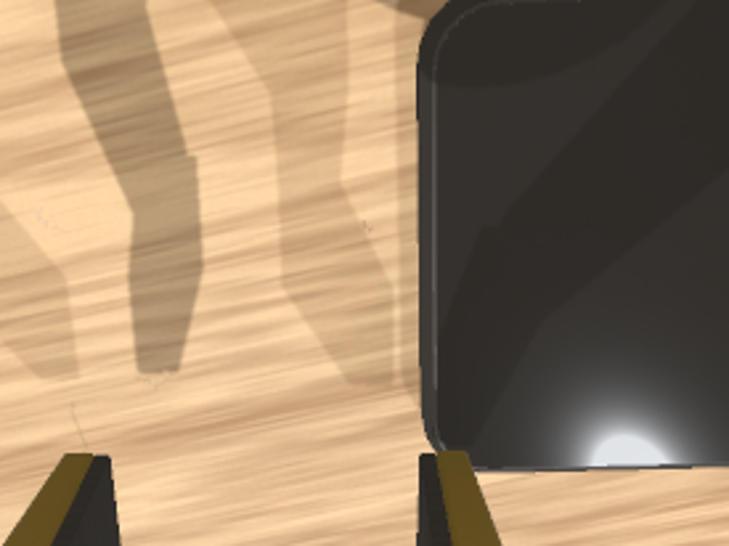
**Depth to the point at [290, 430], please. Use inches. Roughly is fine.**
5

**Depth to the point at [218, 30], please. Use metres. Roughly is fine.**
0.11

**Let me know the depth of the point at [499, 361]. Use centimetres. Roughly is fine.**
11

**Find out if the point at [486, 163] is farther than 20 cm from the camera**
No

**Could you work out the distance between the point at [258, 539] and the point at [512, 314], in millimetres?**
58

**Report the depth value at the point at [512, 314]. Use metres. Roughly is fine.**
0.11

